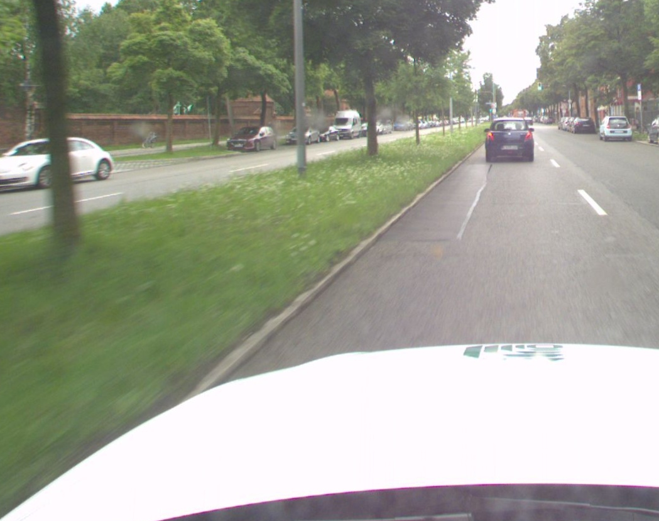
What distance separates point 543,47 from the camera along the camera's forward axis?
211ft

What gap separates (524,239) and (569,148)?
21.0 metres

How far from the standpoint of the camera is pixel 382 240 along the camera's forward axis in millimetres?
7731

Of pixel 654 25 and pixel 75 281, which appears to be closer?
pixel 75 281

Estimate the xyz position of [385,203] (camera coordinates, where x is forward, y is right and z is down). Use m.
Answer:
(9.16, 0.84, -0.78)

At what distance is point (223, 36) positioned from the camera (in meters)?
38.5

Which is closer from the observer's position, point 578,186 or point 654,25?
point 578,186

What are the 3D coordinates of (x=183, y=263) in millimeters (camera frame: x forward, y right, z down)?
(6165, -1211, -22)

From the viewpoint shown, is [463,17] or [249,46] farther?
[249,46]

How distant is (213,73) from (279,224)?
28105mm

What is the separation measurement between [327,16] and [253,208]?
8.23 m

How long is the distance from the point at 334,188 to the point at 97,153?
14.3 m

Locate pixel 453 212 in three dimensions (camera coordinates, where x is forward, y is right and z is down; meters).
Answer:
(9.37, 1.89, -0.65)

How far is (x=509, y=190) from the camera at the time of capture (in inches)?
465

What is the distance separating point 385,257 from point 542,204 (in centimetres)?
426

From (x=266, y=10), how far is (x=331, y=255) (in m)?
11.2

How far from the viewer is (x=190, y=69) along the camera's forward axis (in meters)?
36.1

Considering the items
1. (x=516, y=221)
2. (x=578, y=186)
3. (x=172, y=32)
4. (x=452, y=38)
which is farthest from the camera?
(x=172, y=32)

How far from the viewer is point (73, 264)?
6272 mm

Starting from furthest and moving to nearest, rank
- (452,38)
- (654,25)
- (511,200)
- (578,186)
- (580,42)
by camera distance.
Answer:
(580,42) → (654,25) → (452,38) → (578,186) → (511,200)

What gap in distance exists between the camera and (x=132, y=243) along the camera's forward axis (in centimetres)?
695

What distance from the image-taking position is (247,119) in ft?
213

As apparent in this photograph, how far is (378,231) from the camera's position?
25.9ft
